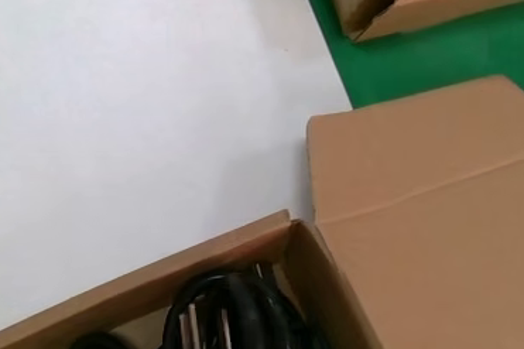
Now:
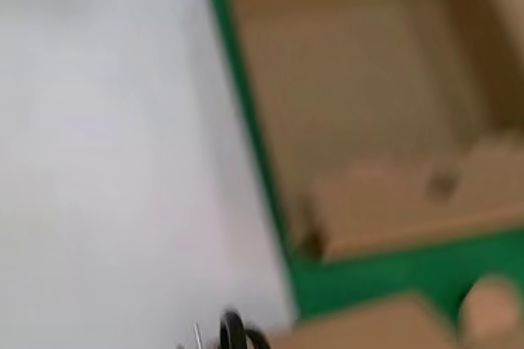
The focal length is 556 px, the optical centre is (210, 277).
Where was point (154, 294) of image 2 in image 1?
[168, 96]
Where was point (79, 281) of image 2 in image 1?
[70, 88]
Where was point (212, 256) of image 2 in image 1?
[238, 45]
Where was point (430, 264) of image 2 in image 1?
[517, 38]
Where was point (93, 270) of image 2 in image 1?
[87, 73]
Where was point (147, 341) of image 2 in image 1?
[165, 153]
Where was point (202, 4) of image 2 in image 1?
out of view
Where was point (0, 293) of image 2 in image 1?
out of view
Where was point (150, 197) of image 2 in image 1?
out of view
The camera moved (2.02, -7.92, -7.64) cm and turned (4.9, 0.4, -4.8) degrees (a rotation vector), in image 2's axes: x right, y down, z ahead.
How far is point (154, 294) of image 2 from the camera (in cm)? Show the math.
In image 1: (168, 96)
Lens distortion: small
Corrected for the turn = (168, 96) rotated by (-4.9, -0.4, 4.8) degrees = (178, 144)
Disparity in y = 144 - 294 = -150 px
Pixels from centre = 144 - 277 = -133 px
Depth = (focal length × move down - pixels from centre × move ahead) / disparity = (556 × (-7.92) - (-133) × (-7.64)) / (-150) = (-4403.52 - 1016.12) / (-150) = -5419.64 / (-150) = 36.1 cm
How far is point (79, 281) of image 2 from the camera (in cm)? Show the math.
In image 1: (70, 88)
Lens distortion: small
Corrected for the turn = (70, 88) rotated by (-4.9, -0.4, 4.8) degrees = (83, 129)
Disparity in y = 129 - 281 = -152 px
Pixels from centre = 129 - 277 = -148 px
Depth = (focal length × move down - pixels from centre × move ahead) / disparity = (556 × (-7.92) - (-148) × (-7.64)) / (-152) = (-4403.52 - 1130.72) / (-152) = -5534.24 / (-152) = 36.4 cm
